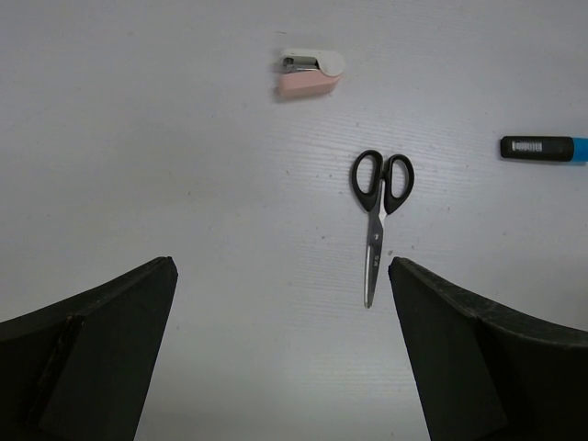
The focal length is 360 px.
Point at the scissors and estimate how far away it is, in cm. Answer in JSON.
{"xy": [378, 201], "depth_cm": 36.0}
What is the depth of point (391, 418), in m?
0.350
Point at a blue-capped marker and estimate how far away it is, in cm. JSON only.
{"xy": [562, 149], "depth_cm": 37.5}
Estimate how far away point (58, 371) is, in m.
0.077
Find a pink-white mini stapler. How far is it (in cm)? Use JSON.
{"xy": [313, 73], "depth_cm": 34.4}
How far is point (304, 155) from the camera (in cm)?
36.0
